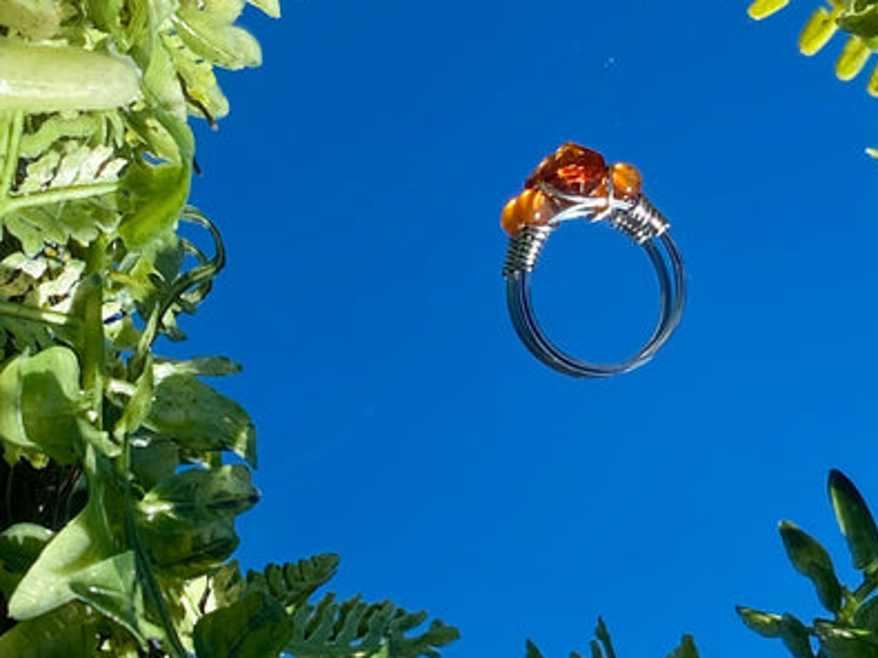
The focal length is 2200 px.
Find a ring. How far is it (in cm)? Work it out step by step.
Pixel: (592, 203)
Edges: (565, 143), (612, 376)
Apparent size = sqrt((612 - 565)^2 + (376 - 143)^2) = 238 px
Actual size: about 2.7 cm
Distance = focal length * actual size / apparent size = 2200 * 2.7 / 238 = 25.0 cm
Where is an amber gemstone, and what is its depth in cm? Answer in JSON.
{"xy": [572, 172], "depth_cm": 24.7}
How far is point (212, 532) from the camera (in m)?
0.142
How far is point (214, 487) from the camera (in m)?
0.141
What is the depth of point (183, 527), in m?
0.141
